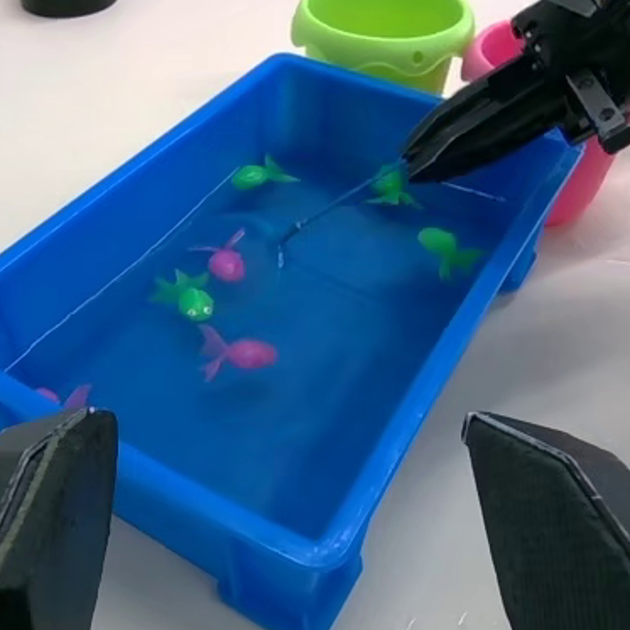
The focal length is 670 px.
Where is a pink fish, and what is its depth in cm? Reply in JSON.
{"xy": [249, 353], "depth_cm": 33.2}
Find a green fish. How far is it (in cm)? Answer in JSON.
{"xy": [184, 293], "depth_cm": 35.6}
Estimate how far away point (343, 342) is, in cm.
34.0
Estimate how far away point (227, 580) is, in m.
0.254
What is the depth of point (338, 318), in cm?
35.2
